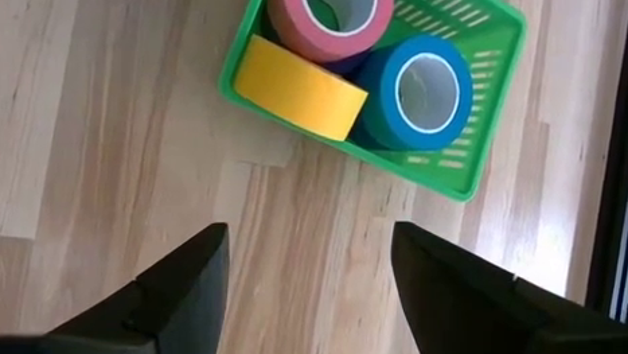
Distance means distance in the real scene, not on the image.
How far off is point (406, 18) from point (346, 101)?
0.400 feet

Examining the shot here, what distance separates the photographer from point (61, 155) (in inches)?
8.12

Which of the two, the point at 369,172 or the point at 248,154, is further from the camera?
the point at 369,172

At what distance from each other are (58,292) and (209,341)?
167mm

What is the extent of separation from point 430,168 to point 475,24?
8.9 centimetres

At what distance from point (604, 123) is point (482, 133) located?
193 mm

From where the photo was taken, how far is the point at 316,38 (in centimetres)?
20.5

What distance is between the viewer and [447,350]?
8.4 centimetres

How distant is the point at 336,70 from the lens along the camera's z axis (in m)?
0.233

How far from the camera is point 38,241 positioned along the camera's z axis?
204 millimetres

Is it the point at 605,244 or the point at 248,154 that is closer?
the point at 248,154

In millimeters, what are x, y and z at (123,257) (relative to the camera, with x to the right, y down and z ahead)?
(-101, 43, 222)

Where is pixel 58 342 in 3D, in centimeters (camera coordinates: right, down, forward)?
(-2.2, 1.4, 3.5)

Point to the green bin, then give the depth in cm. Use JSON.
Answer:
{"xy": [492, 81], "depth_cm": 25.4}

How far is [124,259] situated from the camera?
222mm

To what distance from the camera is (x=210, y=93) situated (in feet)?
0.776

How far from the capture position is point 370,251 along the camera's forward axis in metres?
0.287

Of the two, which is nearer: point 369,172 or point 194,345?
point 194,345
